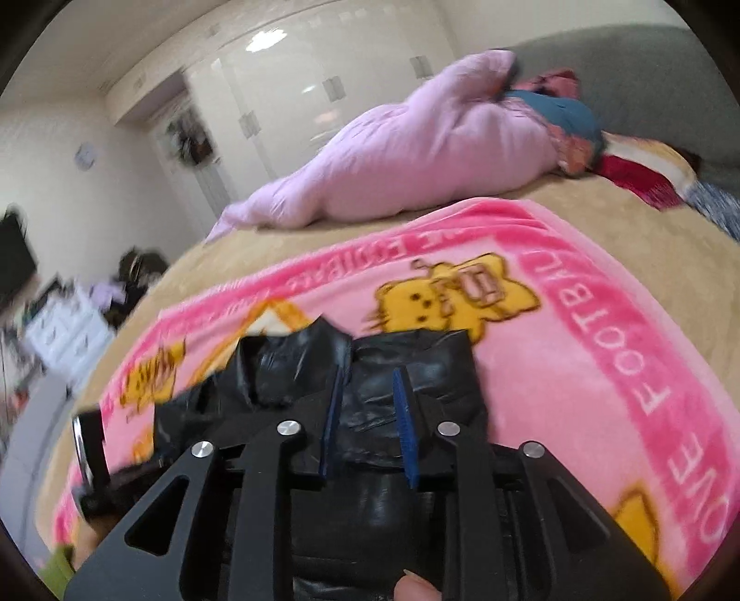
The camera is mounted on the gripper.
What's the z-distance of the point at <523, 120> from the camera?
Answer:
56.8 centimetres.
What's the z-distance of the point at <394, 512> from the camera?
Answer:
14.8 centimetres.
What's the z-distance of the point at <145, 436> from the camera?
Answer:
32.8 centimetres.
